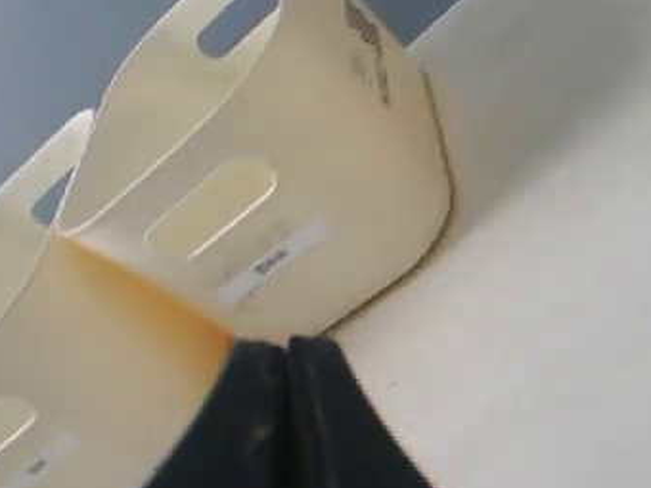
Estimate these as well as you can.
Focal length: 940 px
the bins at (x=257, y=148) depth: 439 millimetres
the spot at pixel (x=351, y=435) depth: 94 millimetres
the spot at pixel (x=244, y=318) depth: 512 millimetres
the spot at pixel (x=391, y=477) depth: 87 millimetres
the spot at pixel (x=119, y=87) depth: 632 millimetres
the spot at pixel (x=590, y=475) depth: 345 millimetres
